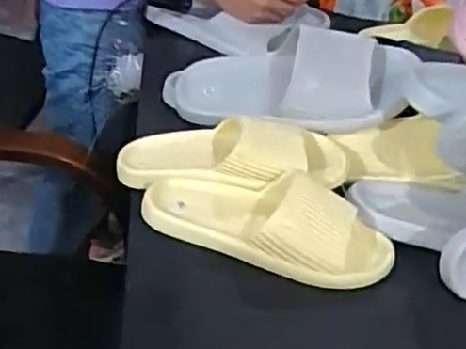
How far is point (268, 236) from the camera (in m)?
0.63
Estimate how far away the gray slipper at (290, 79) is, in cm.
79.4
